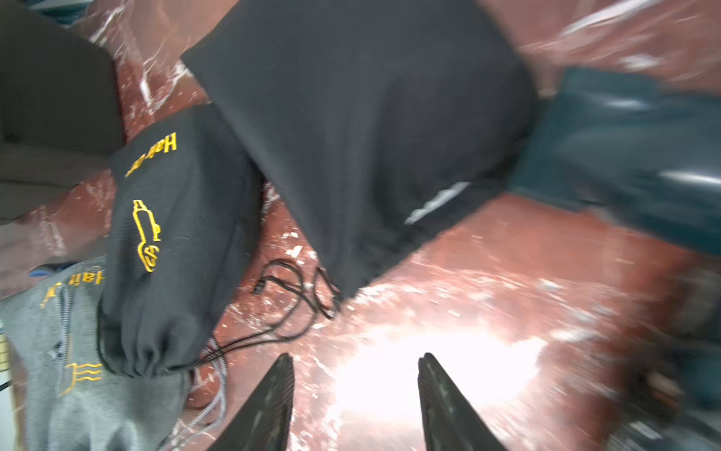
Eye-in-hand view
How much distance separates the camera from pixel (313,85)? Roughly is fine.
It's roughly 195mm from the lens.

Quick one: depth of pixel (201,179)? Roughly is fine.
It's about 189mm away.

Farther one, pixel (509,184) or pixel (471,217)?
Looks like pixel (471,217).

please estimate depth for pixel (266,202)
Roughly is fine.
The depth is 250mm.

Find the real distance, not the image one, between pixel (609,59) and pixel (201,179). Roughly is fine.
Estimated: 286mm.

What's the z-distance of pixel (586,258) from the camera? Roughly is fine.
Approximately 166mm.

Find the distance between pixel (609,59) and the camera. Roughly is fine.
161mm, roughly.

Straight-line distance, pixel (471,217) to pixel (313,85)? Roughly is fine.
My estimate is 153mm.

